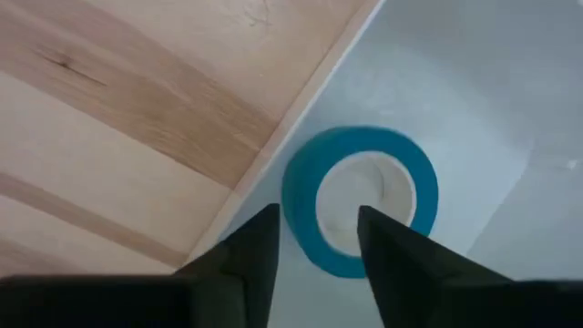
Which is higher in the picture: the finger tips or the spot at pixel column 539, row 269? The finger tips.
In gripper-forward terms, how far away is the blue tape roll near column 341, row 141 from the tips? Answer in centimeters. 1.5 centimeters.
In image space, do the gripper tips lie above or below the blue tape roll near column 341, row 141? Below.
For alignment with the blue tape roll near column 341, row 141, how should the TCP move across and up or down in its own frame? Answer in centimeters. Right 0.8 centimeters / up 2.4 centimeters.
